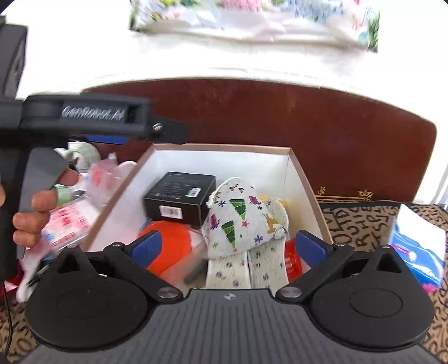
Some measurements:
### What's the minimum gripper opening that fits around the printed cloth pouch at pixel (243, 221)? Answer in a sentence.
The estimated width of the printed cloth pouch at pixel (243, 221) is 13.6 cm.

### Which is at a greater distance from the camera, the tape roll at pixel (84, 151) or the printed cloth pouch at pixel (243, 221)? Answer in a sentence.
Given the tape roll at pixel (84, 151) and the printed cloth pouch at pixel (243, 221), the farther one from the lens is the tape roll.

### How far does the black carton at pixel (182, 195) sit from the patterned cloth at pixel (355, 223)? Answer in a sentence.
The segment joining the patterned cloth at pixel (355, 223) and the black carton at pixel (182, 195) has a length of 34.9 cm.

